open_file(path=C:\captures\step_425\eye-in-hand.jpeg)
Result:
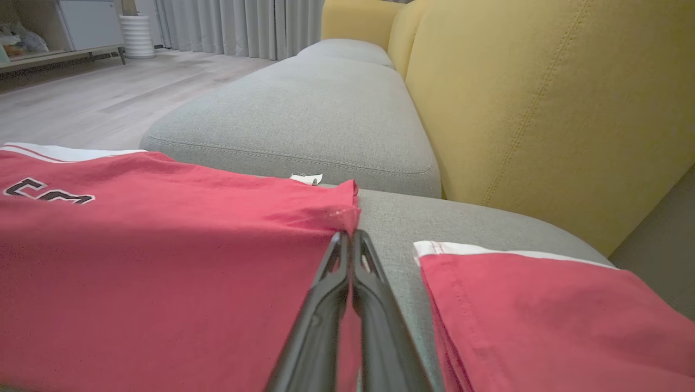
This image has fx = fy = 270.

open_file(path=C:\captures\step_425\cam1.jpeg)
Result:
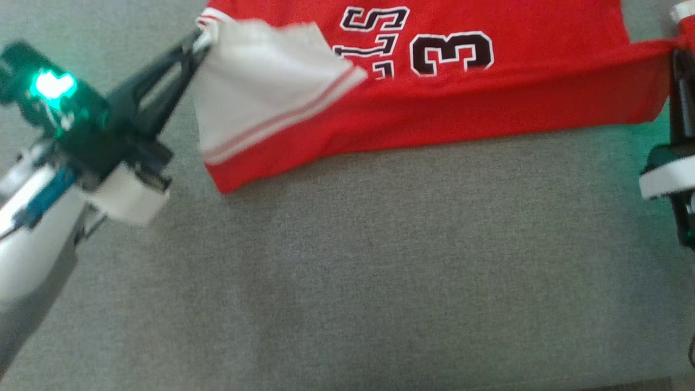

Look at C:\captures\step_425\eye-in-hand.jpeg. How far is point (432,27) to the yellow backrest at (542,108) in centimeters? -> Somewhere around 74.3 cm.
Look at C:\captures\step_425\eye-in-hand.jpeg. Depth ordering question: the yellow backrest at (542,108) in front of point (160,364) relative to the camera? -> no
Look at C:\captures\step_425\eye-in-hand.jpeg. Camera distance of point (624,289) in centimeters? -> I'd say 14.9 cm.
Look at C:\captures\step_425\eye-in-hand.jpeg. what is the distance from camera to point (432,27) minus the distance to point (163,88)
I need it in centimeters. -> Approximately -88.9 cm.
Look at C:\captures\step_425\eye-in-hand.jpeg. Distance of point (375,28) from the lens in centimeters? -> About 216.3 cm.
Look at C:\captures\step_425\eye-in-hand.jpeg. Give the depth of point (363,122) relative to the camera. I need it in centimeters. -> Maybe 51.7 cm.
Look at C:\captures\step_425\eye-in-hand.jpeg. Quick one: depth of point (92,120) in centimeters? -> Point (92,120) sits about 126.5 cm away.
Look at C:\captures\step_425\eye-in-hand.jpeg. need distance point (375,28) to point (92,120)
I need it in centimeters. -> They're about 203.0 cm apart.
